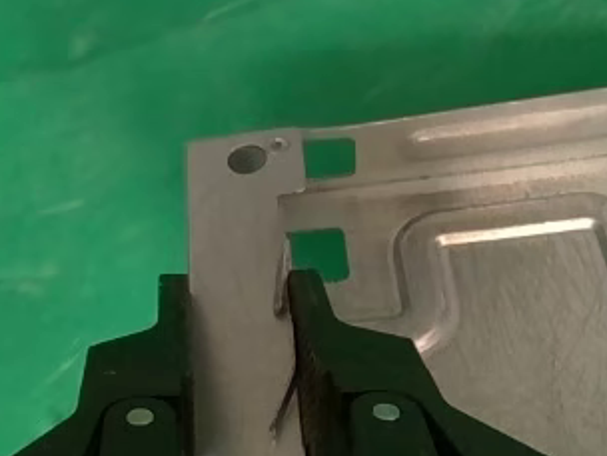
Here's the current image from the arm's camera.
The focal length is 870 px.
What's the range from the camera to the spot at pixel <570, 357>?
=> Somewhere near 17.4cm.
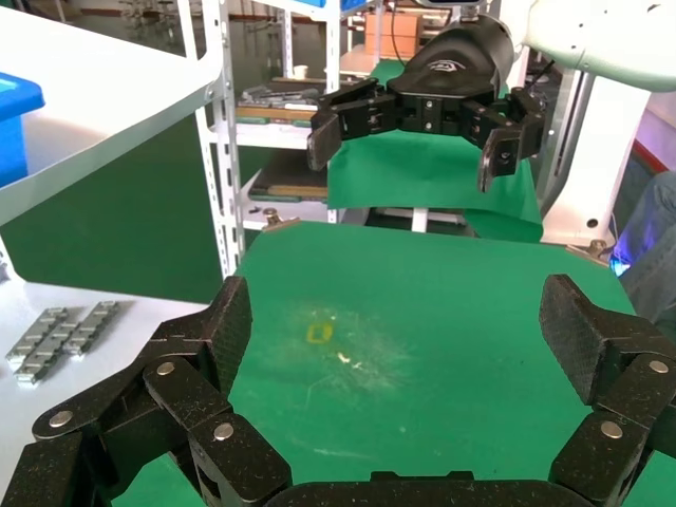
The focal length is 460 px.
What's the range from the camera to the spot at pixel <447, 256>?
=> Somewhere near 73.7cm.
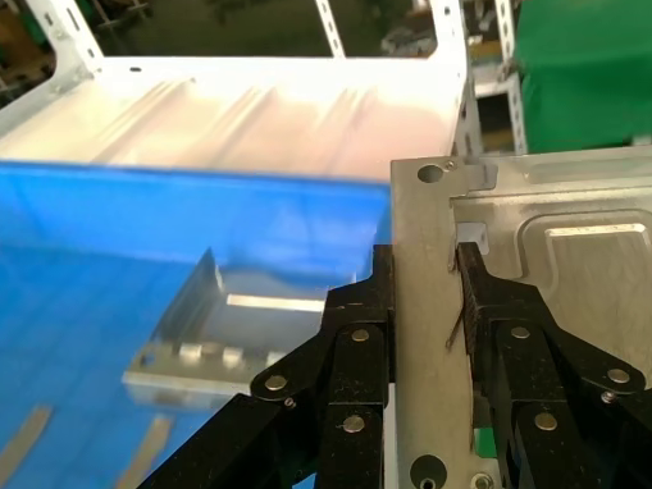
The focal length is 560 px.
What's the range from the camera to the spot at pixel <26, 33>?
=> Somewhere near 442.6cm.
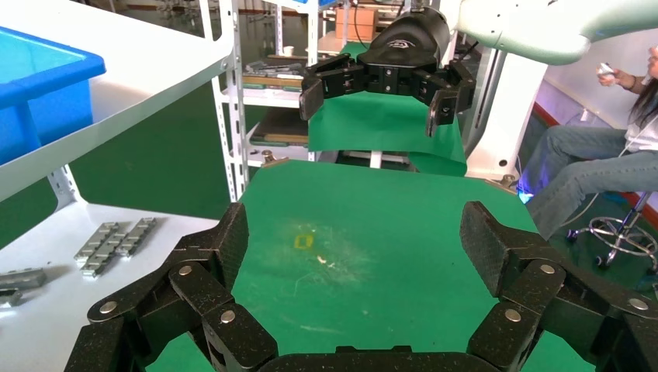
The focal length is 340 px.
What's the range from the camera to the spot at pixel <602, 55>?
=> Somewhere near 265.4cm.
